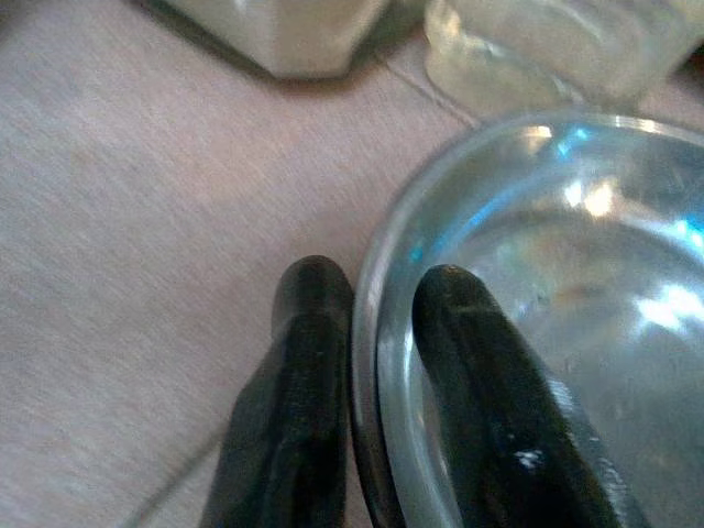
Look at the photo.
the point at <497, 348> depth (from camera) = 6.8cm
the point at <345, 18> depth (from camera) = 12.8cm
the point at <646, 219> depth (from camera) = 14.3cm
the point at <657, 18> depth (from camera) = 12.9cm
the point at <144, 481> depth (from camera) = 9.5cm
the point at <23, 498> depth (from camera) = 9.0cm
